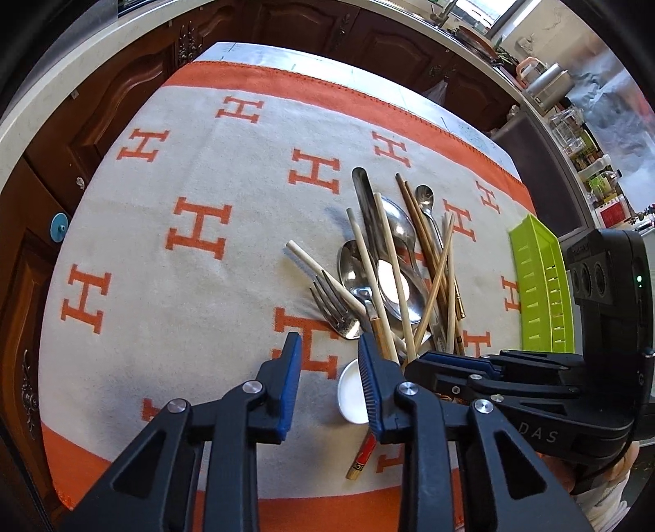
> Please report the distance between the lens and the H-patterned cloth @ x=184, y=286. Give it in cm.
15.0 cm
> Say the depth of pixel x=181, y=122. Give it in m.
0.186 m
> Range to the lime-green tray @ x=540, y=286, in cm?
22.9 cm
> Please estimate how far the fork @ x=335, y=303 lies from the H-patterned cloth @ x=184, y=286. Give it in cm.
10.6 cm
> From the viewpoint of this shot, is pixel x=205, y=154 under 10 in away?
yes
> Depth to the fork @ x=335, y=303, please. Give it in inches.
6.9 in
